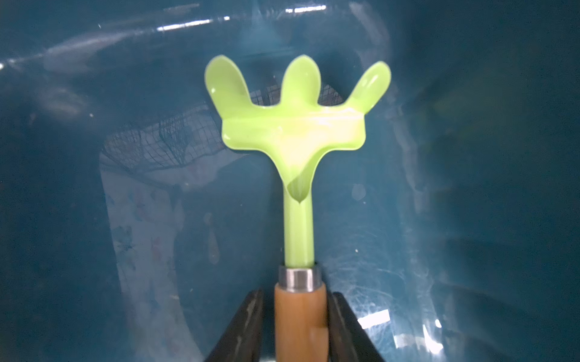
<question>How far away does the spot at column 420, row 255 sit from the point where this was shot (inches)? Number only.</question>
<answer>4.1</answer>
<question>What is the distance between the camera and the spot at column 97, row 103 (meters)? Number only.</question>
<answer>0.097</answer>
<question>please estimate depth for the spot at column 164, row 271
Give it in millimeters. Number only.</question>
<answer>97</answer>
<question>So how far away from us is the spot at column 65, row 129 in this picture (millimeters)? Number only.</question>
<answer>96</answer>
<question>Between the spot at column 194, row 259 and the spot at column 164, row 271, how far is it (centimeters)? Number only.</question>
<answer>1.5</answer>
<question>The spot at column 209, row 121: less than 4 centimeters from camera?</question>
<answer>no</answer>
